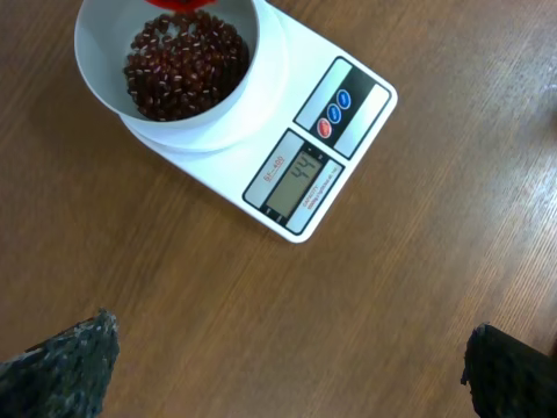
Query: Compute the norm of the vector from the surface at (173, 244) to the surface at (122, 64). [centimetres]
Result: 14.4
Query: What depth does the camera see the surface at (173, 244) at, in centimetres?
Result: 31.8
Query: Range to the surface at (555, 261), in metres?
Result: 0.300
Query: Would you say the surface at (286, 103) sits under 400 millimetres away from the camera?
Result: yes
